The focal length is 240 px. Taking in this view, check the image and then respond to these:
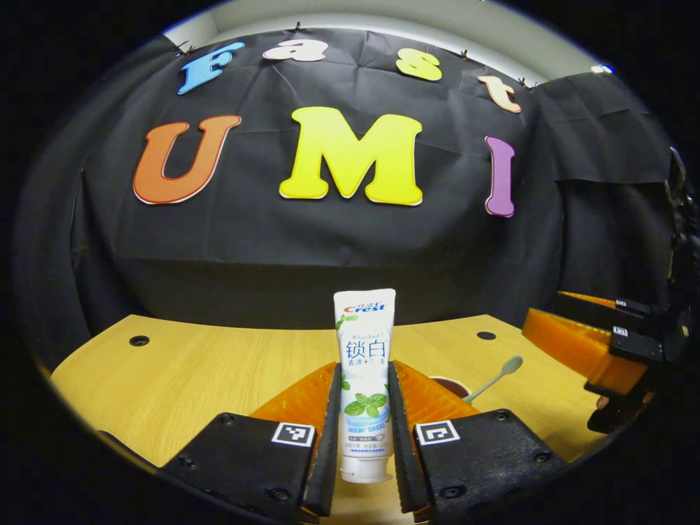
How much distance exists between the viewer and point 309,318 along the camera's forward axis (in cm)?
56.4

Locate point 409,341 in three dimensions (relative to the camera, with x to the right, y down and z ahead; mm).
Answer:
(144, 220, 528)

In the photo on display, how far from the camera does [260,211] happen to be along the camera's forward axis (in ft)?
1.617

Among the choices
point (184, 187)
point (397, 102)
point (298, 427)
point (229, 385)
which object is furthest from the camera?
point (397, 102)

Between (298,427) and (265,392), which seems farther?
(265,392)

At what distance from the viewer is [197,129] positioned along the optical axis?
423 mm

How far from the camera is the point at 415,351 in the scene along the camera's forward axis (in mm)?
483

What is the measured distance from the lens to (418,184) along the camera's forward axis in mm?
590

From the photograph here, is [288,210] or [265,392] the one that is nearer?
[265,392]

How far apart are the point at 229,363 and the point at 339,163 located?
562 mm

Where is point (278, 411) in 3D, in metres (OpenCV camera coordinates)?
(-0.033, 0.073, 0.078)

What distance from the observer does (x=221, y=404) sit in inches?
10.16

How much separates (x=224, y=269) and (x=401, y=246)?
436 millimetres

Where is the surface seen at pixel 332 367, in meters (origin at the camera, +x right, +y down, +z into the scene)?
(-0.011, 0.073, 0.130)

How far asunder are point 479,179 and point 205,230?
0.789 m

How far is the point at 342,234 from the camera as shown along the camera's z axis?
0.550 meters

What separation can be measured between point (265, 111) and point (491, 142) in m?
0.734

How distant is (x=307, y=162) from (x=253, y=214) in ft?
0.619

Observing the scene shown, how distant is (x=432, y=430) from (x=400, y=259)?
54.4 cm

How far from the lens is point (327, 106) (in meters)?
0.511

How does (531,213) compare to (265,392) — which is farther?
(531,213)

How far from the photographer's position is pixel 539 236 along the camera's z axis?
717mm

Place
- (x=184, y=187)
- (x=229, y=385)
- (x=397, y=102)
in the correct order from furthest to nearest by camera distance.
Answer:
(x=397, y=102)
(x=184, y=187)
(x=229, y=385)
